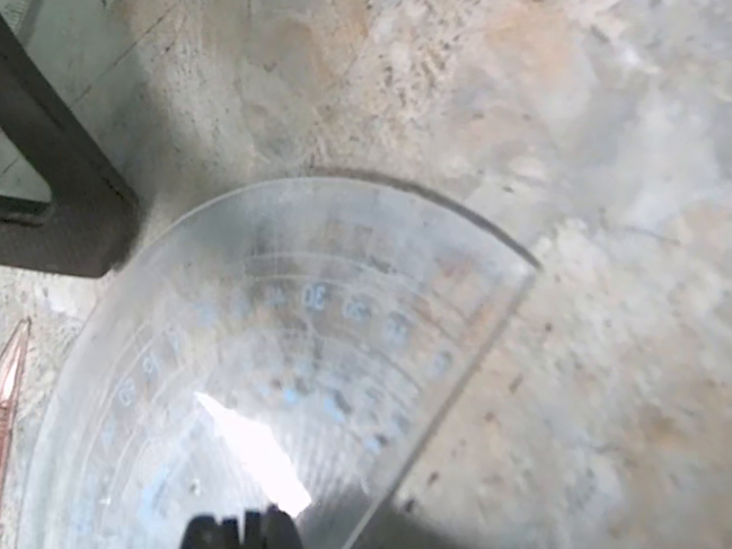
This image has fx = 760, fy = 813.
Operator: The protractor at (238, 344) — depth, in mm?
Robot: 113mm
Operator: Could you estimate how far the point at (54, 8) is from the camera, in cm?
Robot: 15.0cm
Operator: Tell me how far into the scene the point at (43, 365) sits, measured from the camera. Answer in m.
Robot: 0.135m
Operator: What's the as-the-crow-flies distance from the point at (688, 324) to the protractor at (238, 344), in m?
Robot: 0.057m
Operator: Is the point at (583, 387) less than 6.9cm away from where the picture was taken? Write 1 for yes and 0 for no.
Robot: 0
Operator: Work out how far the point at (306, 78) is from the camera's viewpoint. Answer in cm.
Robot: 11.2cm
